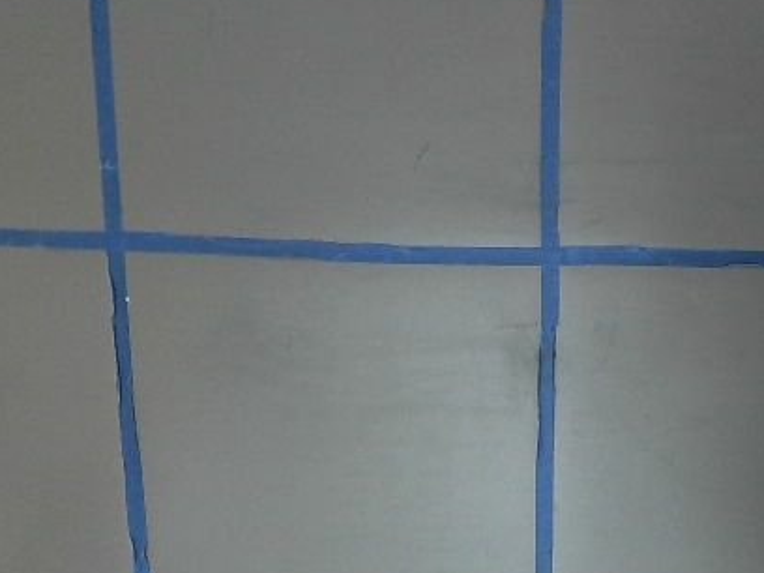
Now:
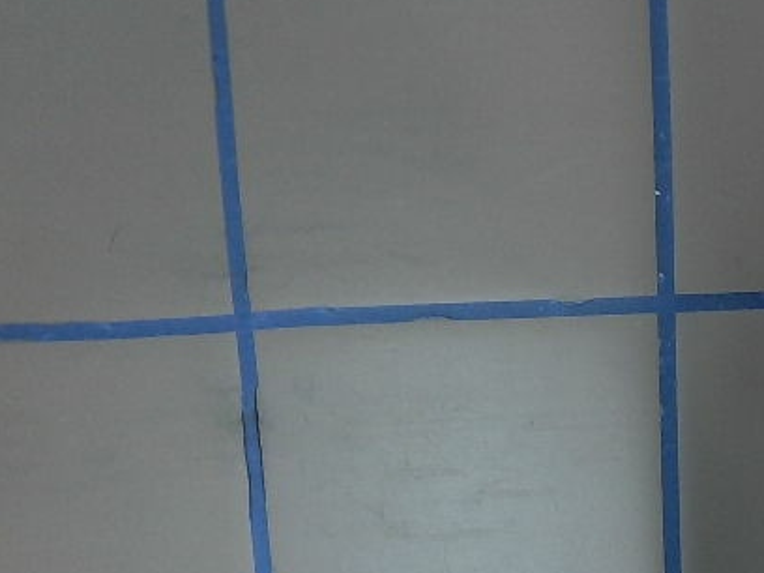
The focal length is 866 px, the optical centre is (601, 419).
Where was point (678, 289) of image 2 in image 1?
out of view
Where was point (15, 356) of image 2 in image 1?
[306, 275]
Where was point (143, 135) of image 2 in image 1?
[462, 50]
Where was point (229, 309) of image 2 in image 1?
[536, 242]
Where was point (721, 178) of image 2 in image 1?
out of view
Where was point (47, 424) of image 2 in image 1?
[334, 348]
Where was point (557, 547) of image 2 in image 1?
out of view
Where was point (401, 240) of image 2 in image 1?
[725, 181]
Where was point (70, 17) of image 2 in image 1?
out of view
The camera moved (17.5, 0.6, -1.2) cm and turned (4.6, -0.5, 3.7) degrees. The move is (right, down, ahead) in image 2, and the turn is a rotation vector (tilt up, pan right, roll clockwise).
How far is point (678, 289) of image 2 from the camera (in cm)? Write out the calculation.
Match in image 1: out of view, so can't triangulate
Depth ≈ 48.5 cm
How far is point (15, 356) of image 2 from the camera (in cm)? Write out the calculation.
Match in image 1: (306, 275)
Lens distortion: small
Without the rotation = (306, 275) rotated by (-4.6, 0.5, -3.7) degrees = (311, 365)
Disparity in x = 311 − 15 = 296 px
Pixels from centre = 311 − 601 = -290 px
Depth = (focal length × move right − pixels from centre × move ahead) ÷ disparity = (866 × 17.5 − (-290) × (-1.2)) ÷ 296 = (15155 − 348) ÷ 296 = 14807 ÷ 296 = 50.0 cm
